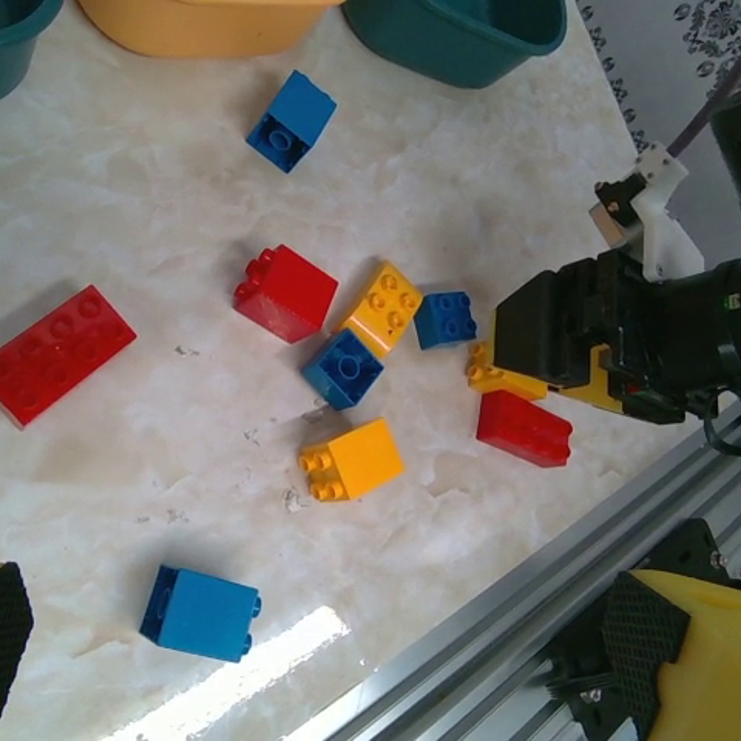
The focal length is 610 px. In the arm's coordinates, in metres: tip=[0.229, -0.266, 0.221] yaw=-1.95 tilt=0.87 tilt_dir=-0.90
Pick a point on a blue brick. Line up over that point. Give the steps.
Blue brick: pixel (300, 111)
Where the gripper would land: (77, 561)
Gap right in the picture ≈ 0.087 m
Gap up in the picture ≈ 0.241 m
Picture right, in the arm's axes = (cos(yaw), sin(yaw)) = (cos(-1.95), sin(-1.95)) = (-0.370, -0.929)
Picture up, in the arm's axes = (-sin(yaw), cos(yaw)) = (0.929, -0.370)
Move = gap right × picture right + gap up × picture up = 0.087 × (-0.370, -0.929) + 0.241 × (0.929, -0.370) = (0.192, -0.170) m
New position = tip + move = (0.229, -0.266) + (0.192, -0.170) = (0.421, -0.436) m
Length of the move = √(0.192² + (-0.170)²) = 0.256 m
Lined up before moving (within 0.02 m)? 0.256 ≥ 0.02, so no
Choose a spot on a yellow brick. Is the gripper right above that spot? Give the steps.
Yellow brick: pixel (358, 462)
Where the gripper would land: (77, 561)
Gap right in the picture ≈ 0.126 m
Gap up in the picture ≈ 0.049 m
Picture right, in the arm's axes = (cos(yaw), sin(yaw)) = (cos(-1.95), sin(-1.95)) = (-0.370, -0.929)
Picture up, in the arm's axes = (-sin(yaw), cos(yaw)) = (0.929, -0.370)
Move = gap right × picture right + gap up × picture up = 0.126 × (-0.370, -0.929) + 0.049 × (0.929, -0.370) = (-0.001, -0.135) m
New position = tip + move = (0.229, -0.266) + (-0.001, -0.135) = (0.228, -0.401) m
Length of the move = √((-0.001)² + (-0.135)²) = 0.135 m
Lined up (within 0.02 m)? 0.135 ≥ 0.02, so no
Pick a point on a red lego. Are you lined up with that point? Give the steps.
Red lego: pixel (53, 355)
Where the gripper would land: (77, 561)
Gap right in the picture ≈ -0.022 m
Gap up in the picture ≈ 0.086 m
Picture right, in the arm's axes = (cos(yaw), sin(yaw)) = (cos(-1.95), sin(-1.95)) = (-0.370, -0.929)
Picture up, in the arm's axes = (-sin(yaw), cos(yaw)) = (0.929, -0.370)
Move = gap right × picture right + gap up × picture up = -0.022 × (-0.370, -0.929) + 0.086 × (0.929, -0.370) = (0.088, -0.011) m
New position = tip + move = (0.229, -0.266) + (0.088, -0.011) = (0.317, -0.277) m
Length of the move = √(0.088² + (-0.011)²) = 0.089 m
Lined up (within 0.02 m)? 0.089 ≥ 0.02, so no
